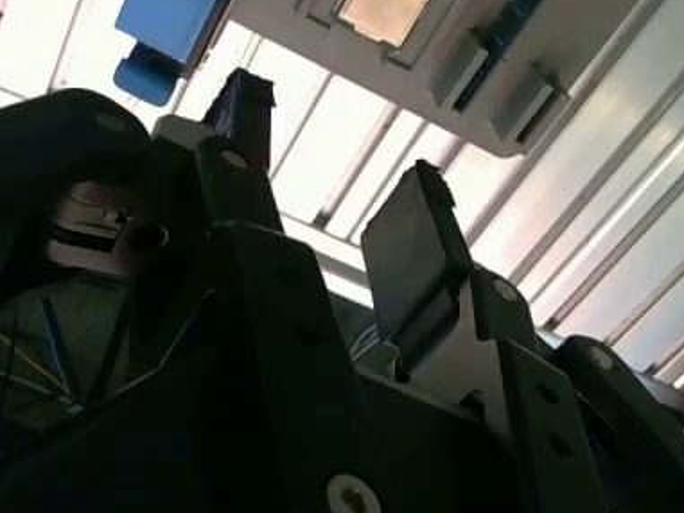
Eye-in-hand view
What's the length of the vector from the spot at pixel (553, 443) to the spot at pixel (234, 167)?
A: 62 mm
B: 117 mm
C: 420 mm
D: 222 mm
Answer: A
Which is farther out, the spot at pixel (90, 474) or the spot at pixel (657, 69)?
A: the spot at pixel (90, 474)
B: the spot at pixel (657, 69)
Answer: B
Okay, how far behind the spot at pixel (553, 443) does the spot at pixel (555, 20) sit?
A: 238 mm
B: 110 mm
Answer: A
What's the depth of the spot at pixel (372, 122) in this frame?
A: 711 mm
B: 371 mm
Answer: B
